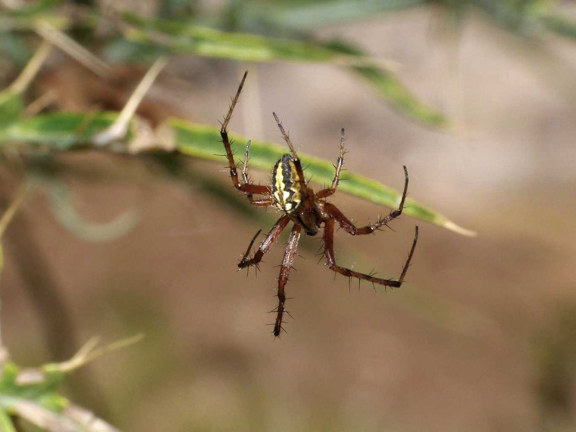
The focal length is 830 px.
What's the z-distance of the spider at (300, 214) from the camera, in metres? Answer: 0.067
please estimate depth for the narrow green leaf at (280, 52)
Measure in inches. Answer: 2.2
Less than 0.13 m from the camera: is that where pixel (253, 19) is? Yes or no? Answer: Yes
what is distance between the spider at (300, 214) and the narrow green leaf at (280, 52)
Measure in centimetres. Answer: 1.5
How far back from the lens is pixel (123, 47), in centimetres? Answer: 6.3
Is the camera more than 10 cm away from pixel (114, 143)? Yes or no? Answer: No
